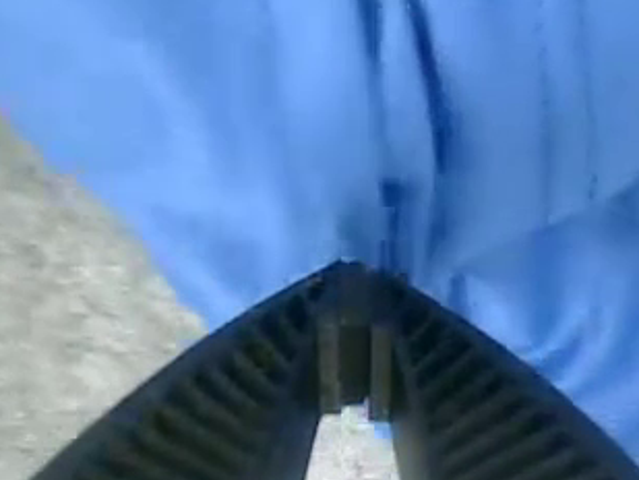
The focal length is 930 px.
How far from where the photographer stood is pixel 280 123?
0.456ft

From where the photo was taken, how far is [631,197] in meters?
0.140

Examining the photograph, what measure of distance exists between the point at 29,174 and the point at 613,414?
0.339 ft

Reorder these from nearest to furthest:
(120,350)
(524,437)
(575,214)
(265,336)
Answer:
(524,437), (265,336), (575,214), (120,350)

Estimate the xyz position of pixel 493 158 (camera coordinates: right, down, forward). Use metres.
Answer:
(0.026, -0.012, 0.138)

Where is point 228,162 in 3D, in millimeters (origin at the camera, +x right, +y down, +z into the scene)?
(-14, -12, 143)

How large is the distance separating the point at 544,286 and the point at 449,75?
38 mm

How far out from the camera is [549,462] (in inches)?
3.63

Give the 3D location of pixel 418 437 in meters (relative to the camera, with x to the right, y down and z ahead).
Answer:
(0.010, 0.020, 0.099)

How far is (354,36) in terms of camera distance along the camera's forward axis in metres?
0.132

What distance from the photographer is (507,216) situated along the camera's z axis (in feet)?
0.465

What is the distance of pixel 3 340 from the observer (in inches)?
6.67

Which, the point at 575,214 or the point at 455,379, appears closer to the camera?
the point at 455,379

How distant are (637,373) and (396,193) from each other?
53 mm

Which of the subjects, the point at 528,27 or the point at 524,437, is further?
the point at 528,27

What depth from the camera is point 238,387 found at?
10.7 centimetres

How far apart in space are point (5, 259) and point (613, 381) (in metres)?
0.102

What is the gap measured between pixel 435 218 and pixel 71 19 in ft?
0.198

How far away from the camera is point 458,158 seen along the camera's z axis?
0.139 metres

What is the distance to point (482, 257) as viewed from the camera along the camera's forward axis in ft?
0.477

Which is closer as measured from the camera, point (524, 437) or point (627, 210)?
point (524, 437)

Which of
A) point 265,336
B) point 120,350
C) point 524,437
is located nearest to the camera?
point 524,437

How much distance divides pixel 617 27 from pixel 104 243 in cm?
8.7
